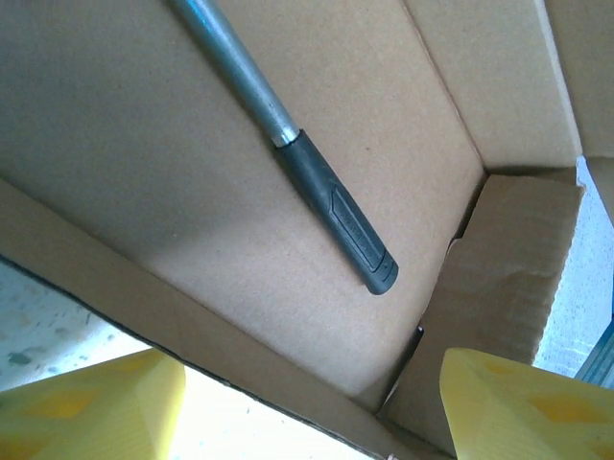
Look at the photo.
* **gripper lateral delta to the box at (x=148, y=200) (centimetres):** 4.8 left
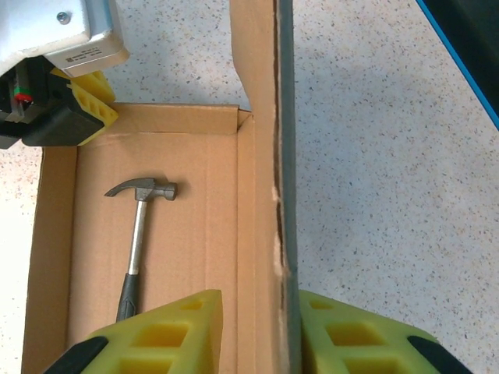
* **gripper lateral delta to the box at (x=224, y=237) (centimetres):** 2.8 left
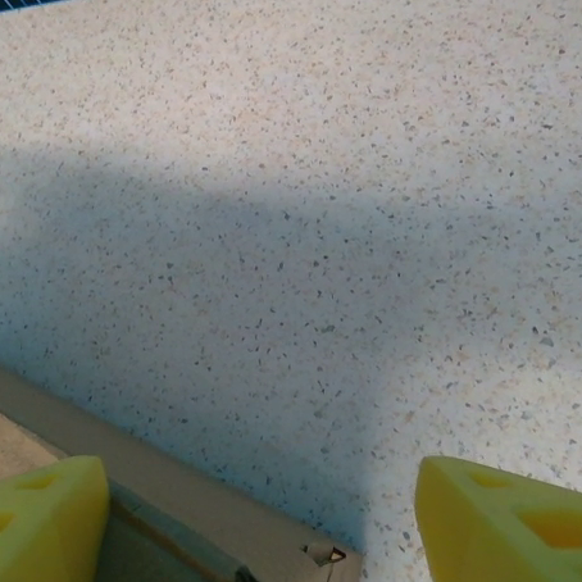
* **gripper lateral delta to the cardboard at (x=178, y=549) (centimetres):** 1.3 left
